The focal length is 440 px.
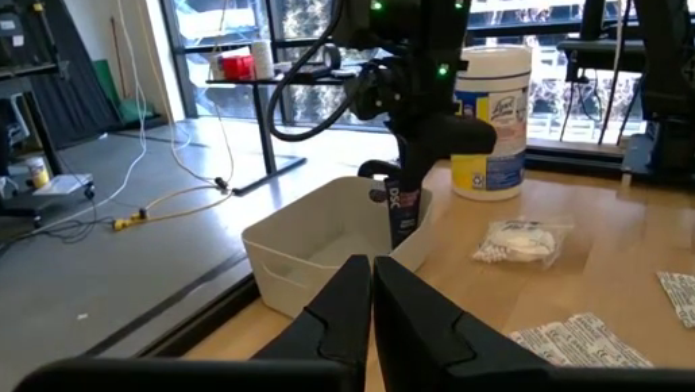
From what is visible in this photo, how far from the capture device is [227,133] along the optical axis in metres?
4.378

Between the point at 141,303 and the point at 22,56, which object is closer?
the point at 141,303

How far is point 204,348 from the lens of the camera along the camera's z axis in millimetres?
410

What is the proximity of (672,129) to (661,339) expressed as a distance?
1.264 feet

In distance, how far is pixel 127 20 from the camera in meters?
4.542

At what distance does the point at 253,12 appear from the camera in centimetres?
403.2

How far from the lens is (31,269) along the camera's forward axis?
2248 millimetres

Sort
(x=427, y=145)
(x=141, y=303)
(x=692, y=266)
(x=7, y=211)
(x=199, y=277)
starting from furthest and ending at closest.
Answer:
(x=7, y=211) → (x=199, y=277) → (x=141, y=303) → (x=692, y=266) → (x=427, y=145)

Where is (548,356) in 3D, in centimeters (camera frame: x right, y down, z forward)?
(16.9, 13.5, 37.3)

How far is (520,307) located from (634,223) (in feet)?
0.811

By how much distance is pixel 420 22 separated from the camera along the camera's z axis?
396mm

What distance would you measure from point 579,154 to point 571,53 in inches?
18.31

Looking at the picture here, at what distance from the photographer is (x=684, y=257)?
48.9 cm

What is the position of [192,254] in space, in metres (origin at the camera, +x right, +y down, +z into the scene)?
(-0.819, 0.310, 2.264)

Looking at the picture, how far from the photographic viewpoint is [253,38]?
4141mm

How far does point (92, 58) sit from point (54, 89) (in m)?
0.571

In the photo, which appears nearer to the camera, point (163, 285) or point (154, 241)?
point (163, 285)

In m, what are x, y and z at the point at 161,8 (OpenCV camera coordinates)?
(-1.976, -1.982, 4.526)

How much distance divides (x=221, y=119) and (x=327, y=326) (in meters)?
4.874

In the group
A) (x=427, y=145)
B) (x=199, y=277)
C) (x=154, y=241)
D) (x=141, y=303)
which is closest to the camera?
(x=427, y=145)

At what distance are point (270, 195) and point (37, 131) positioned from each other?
1742 mm

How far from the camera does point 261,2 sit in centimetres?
394.6
